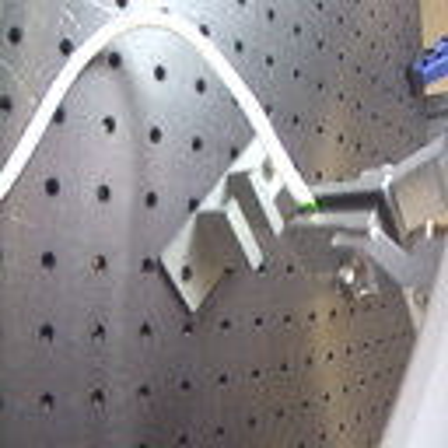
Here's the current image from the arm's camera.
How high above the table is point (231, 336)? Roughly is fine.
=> 0 cm.
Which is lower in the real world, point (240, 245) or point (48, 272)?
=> Point (48, 272).
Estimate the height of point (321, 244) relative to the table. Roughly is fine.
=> 9 cm.
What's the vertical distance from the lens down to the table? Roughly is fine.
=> 17 cm.
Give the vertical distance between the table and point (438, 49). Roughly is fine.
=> 3 cm.
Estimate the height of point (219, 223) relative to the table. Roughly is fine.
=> 2 cm.
